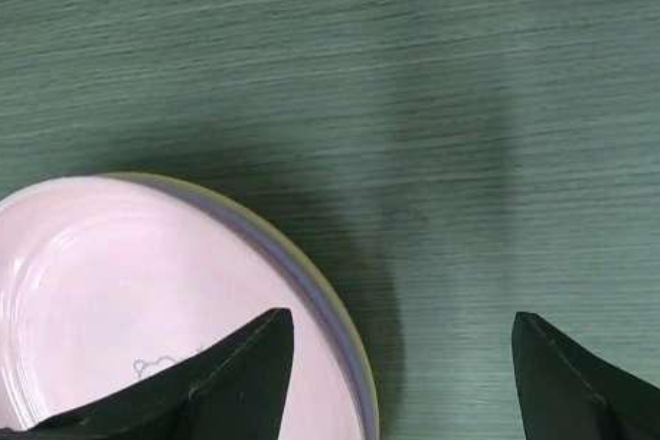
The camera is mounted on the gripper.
Is the pink plate at [91, 326] leftwards compared to the claw? Format: JSON
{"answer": true}

How far past the fingertips, in the pointing direction, is the pink plate at [91, 326]? In meters, please. No need to be exact. Format: JSON
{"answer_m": 0.05}

